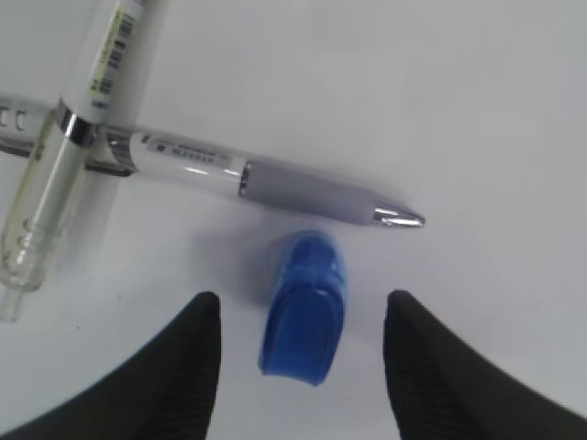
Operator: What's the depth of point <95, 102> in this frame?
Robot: 12.1 centimeters.
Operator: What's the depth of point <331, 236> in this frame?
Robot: 14.3 centimeters.
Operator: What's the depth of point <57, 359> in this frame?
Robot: 16.0 centimeters.
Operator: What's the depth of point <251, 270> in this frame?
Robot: 14.7 centimeters.
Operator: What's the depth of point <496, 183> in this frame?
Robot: 13.6 centimeters.
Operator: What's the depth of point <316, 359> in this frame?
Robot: 11.4 centimeters.
